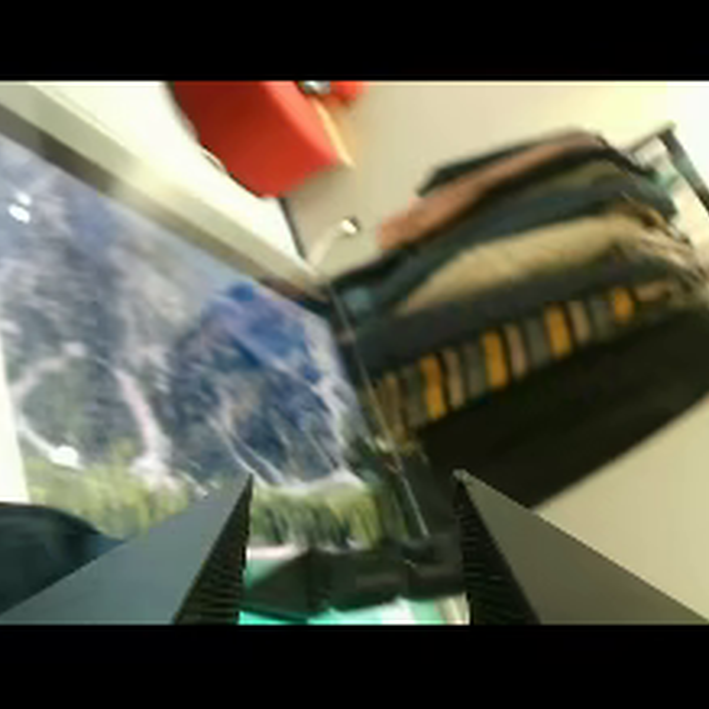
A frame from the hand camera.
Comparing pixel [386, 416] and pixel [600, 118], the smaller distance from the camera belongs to pixel [386, 416].
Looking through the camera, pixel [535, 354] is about 4 feet away.
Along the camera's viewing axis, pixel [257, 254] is 4 feet out.
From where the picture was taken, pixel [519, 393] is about 4 feet away.
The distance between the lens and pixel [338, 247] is 9 feet.
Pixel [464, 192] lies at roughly 5 feet from the camera.
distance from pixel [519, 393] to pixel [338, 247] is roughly 5 feet
